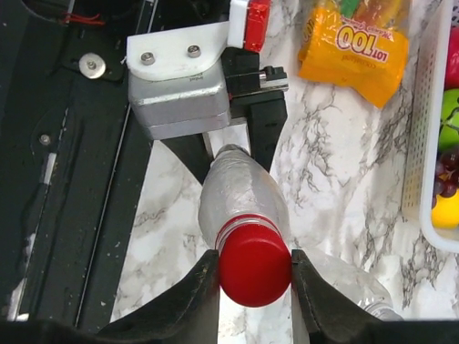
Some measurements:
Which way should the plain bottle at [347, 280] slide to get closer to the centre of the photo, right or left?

Left.

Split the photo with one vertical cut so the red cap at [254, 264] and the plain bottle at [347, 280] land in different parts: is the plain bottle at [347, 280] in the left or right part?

Right.

